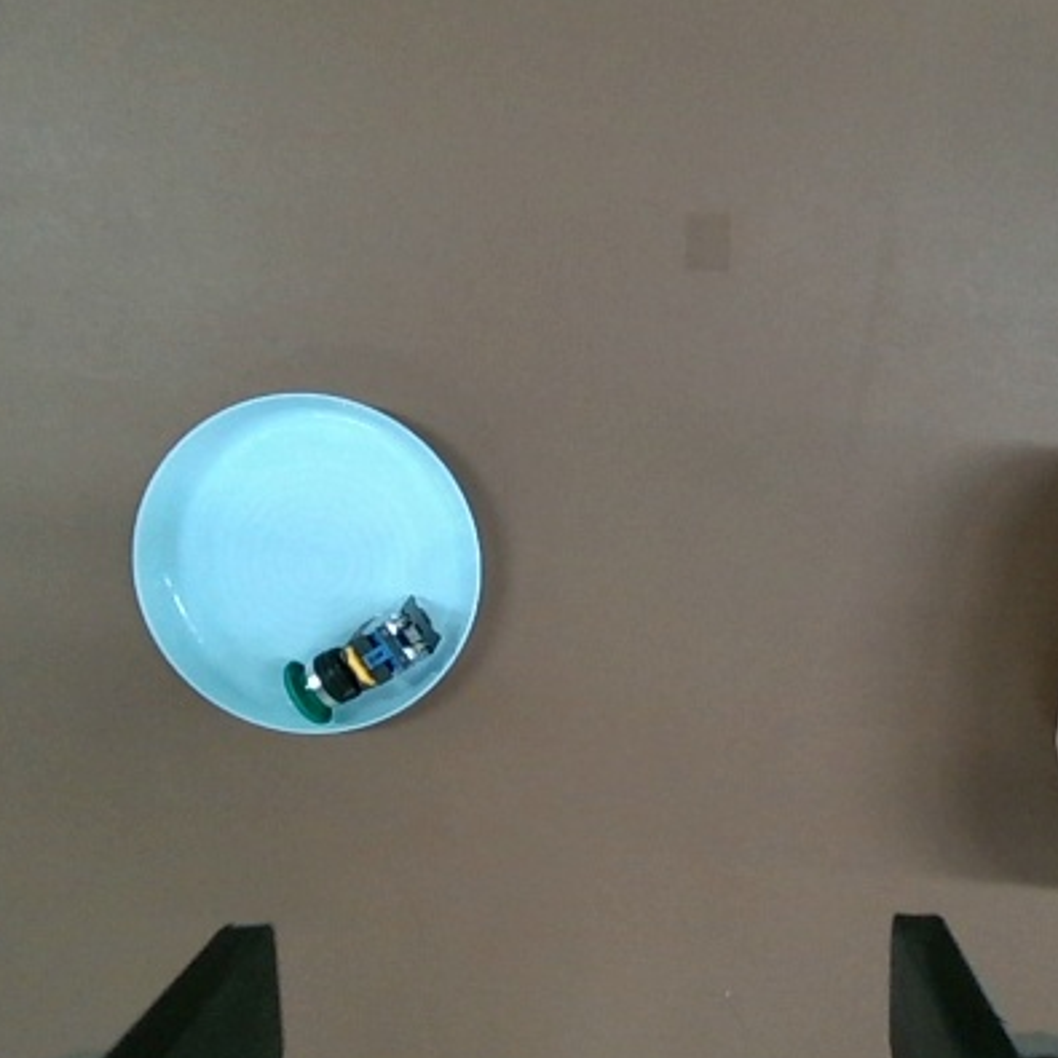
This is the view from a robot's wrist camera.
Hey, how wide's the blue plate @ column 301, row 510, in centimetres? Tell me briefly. The blue plate @ column 301, row 510 is approximately 18.6 cm in width.
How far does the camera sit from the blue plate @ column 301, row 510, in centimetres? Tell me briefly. The camera is separated from the blue plate @ column 301, row 510 by 56.7 cm.
